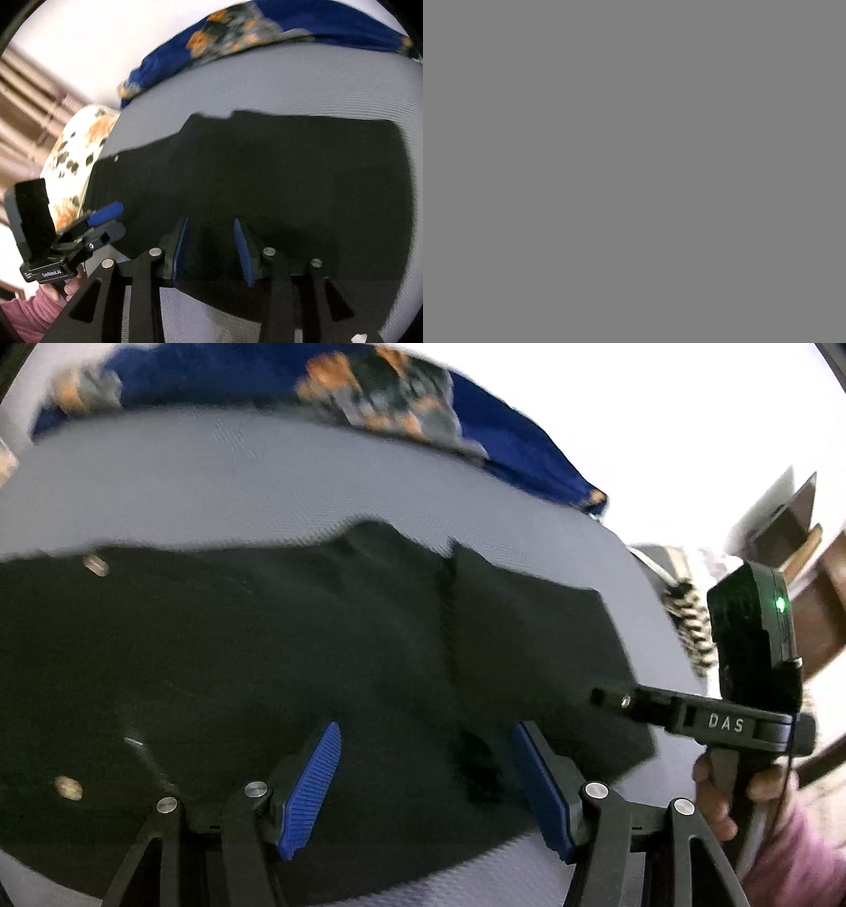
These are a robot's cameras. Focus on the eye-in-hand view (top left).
The scene depth at the floral pillow at <76, 158> is 0.497 metres.
The Euclidean distance from the floral pillow at <76, 158> to the pants at <291, 171> measures 0.723 metres.
The camera sees the pants at <291, 171> at a depth of 0.144 metres.
The camera sees the surface at <268, 211> at a depth of 0.141 metres.
